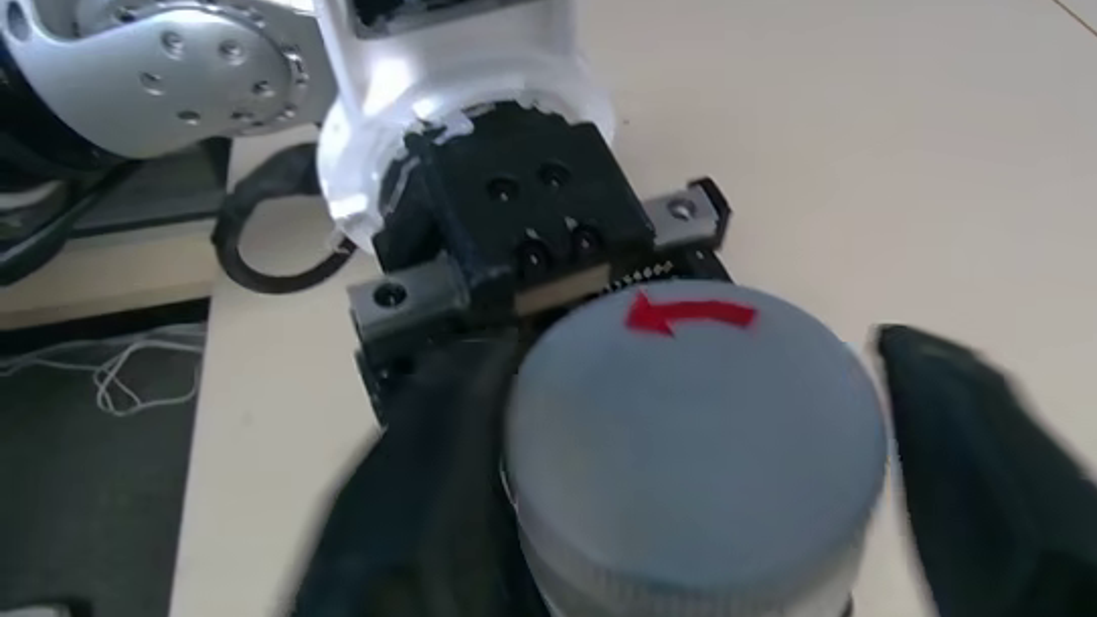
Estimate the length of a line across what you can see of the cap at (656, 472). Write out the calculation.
Real size: about 5.0 cm
Opposite edges: (504, 472), (885, 472)
Size in pixels = 885 - 504 = 381 px
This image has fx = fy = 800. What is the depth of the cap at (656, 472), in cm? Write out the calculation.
Depth = focal length * real size / size in pixels = 800 * 5.0 / 381 = 10.5 cm
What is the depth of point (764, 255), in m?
0.432
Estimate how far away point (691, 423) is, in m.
0.108
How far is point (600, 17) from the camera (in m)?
0.622
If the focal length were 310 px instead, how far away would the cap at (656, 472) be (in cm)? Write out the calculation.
Depth = focal length * real size / size in pixels = 310 * 5.0 / 381 = 4.1 cm
